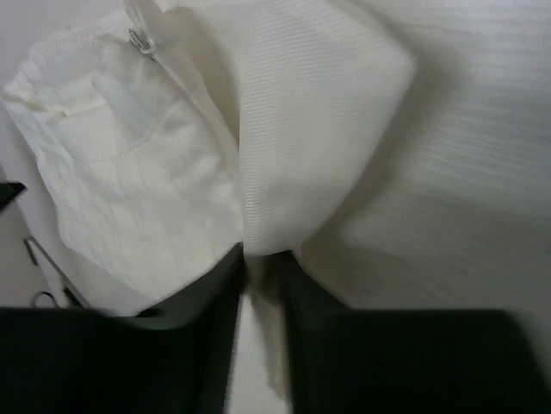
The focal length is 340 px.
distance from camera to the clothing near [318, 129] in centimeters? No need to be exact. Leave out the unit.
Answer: 11
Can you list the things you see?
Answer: I can see white fabric with a zipper, a pale surface, my dark gripper and some dark objects at the left edge.
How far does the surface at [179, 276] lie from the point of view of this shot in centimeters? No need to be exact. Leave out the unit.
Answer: 23
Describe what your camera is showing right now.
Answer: My dark gripper is at a piece of white fabric with a zipper, which lies bunched up on a pale surface.
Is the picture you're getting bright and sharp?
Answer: No, it's fairly dim and a bit blurry.
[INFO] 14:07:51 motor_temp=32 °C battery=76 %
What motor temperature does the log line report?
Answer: The log line reports a motor temperature of 32 °C.
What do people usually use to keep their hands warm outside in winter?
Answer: Gloves or mittens.
